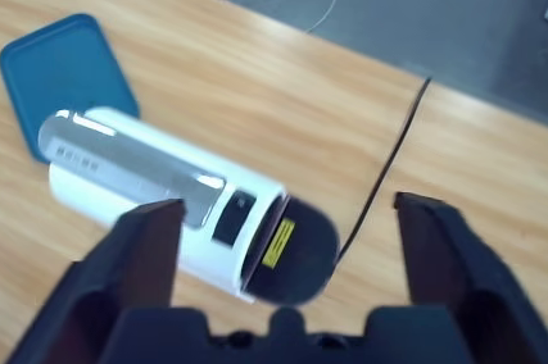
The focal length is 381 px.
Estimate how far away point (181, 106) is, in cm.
58.5
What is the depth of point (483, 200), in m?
0.543
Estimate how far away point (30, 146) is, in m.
0.562
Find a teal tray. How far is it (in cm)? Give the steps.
Location: (64, 68)
Endpoints: (14, 109), (116, 59)
Size in pixels = √((116 − 14)² + (109 − 59)²) = 114 px
Real size ≈ 17.2 cm
Depth = focal length × real size ÷ size in pixels = 381 × 17.2 ÷ 114 = 57.5 cm
